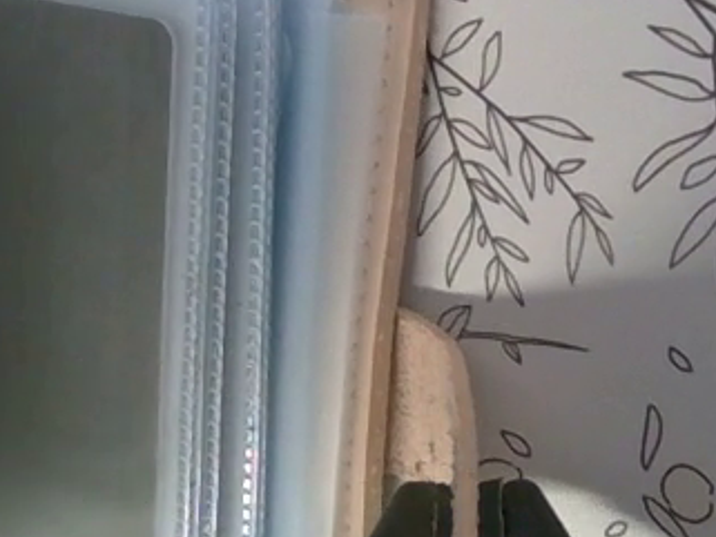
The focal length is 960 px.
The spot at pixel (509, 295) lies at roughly 4.1 in from the camera.
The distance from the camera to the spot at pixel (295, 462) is 4.5 in.
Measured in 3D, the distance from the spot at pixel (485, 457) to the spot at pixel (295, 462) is 0.9 in.
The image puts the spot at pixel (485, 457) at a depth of 4.3 in.
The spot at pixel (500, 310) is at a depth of 4.1 in.
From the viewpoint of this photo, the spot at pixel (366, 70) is 4.0 in away.
